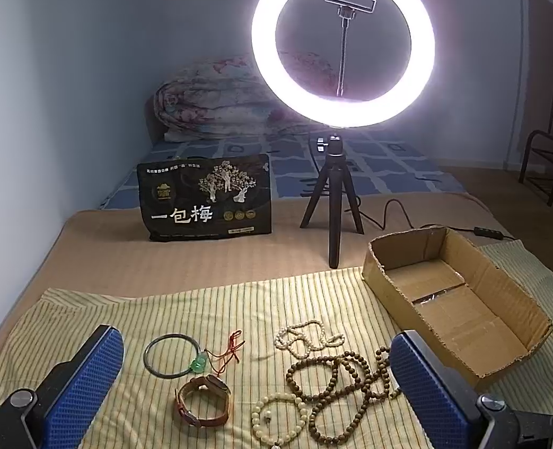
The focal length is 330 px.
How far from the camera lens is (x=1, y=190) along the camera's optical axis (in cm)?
40.8

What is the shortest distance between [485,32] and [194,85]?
5.857ft

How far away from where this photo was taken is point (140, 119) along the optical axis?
109.8 cm

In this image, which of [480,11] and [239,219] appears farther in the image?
[480,11]

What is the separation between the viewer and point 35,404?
5.6 cm

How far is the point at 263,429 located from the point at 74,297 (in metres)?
0.356

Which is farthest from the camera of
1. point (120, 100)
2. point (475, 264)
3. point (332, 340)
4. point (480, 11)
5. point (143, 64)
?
point (480, 11)

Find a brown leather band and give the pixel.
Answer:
(202,406)

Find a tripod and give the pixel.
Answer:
[343,42]

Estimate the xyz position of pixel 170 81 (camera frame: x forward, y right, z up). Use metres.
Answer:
(1.090, -0.385, 0.537)

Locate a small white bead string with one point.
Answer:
(306, 336)

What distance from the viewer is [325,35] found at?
4.767 feet

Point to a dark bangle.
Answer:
(152,365)

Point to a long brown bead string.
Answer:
[340, 394]

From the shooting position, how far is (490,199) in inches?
59.82

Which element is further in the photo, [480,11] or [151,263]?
[480,11]

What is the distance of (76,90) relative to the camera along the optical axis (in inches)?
25.26

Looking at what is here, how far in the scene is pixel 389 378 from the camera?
323 millimetres

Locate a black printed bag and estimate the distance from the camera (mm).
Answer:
(208, 198), 568 mm

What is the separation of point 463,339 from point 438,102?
176.9 centimetres

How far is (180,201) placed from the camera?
0.563 m

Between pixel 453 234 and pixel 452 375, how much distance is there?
47.2 centimetres

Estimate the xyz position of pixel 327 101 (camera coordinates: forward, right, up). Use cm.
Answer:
(45.1, 7.7, 17.9)
